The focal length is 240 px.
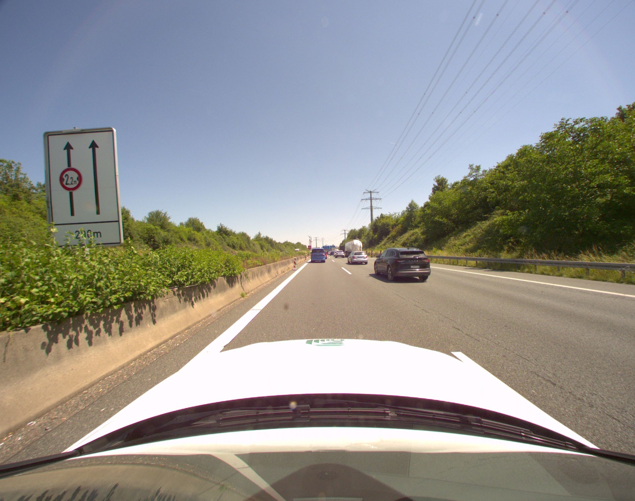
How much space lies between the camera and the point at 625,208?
49.6 ft

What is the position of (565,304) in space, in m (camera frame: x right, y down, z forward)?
(6.38, 1.43, 6.22)

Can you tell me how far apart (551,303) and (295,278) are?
405 inches

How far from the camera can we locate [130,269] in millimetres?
3463

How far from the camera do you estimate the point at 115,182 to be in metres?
4.19

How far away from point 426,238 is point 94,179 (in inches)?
1664

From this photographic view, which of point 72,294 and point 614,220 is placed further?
point 614,220

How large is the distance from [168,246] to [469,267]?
20.4 meters

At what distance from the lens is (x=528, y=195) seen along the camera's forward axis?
57.4ft

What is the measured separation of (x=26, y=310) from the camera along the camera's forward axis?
2.40 metres

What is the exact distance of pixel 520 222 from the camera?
17697 millimetres

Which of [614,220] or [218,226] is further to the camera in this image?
[218,226]

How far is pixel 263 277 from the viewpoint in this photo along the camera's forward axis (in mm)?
11510

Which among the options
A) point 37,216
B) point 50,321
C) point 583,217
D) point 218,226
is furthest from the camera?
point 218,226

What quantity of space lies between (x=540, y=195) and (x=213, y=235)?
210 feet

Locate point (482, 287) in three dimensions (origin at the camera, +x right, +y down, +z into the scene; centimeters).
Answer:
(612, 143, 907)

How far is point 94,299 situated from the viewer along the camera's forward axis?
9.41 ft

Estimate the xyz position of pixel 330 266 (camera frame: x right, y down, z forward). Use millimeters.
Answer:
(845, 1639, 22366)

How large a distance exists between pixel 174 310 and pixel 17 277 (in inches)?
89.0

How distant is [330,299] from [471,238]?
25.5 meters

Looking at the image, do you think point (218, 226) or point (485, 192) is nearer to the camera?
point (485, 192)

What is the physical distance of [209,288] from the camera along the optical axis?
6054 mm

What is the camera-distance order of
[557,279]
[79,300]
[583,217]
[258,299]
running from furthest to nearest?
[583,217], [557,279], [258,299], [79,300]
